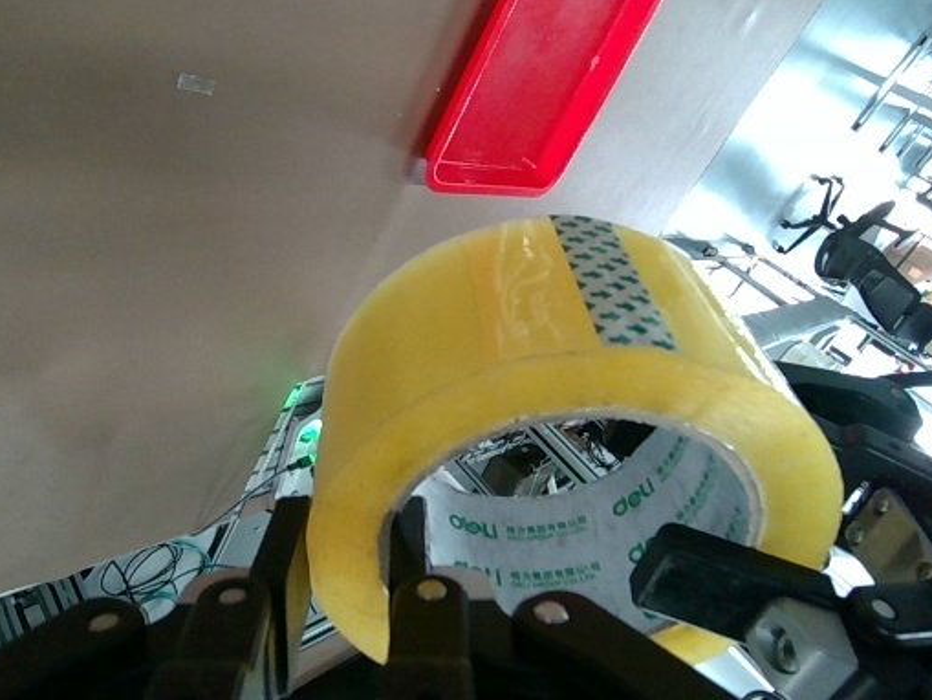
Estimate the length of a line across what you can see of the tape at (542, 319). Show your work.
True span ≈ 9.4 cm
Opposite edges: (323, 437), (825, 440)
Span in pixels = √((825 − 323)² + (440 − 437)²) = 502 px
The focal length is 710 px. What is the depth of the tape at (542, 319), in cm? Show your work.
Depth = focal length × true span / span in pixels = 710 × 9.4 / 502 = 13.3 cm
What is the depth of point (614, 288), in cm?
13.3
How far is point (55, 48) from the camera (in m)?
0.48
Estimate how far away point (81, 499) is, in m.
0.79
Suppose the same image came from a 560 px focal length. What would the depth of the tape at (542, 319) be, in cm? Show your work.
Depth = focal length × true span / span in pixels = 560 × 9.4 / 502 = 10.5 cm
